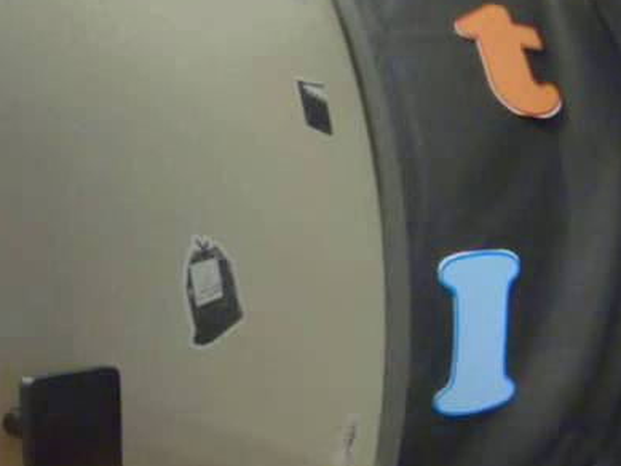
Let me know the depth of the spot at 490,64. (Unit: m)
0.874 m
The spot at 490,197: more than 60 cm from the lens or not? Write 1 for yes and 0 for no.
1
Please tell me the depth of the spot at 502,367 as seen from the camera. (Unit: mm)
832 mm
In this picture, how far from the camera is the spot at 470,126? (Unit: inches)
34.2 in
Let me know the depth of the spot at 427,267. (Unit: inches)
33.6 in
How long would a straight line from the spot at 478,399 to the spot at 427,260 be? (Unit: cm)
27.8 cm
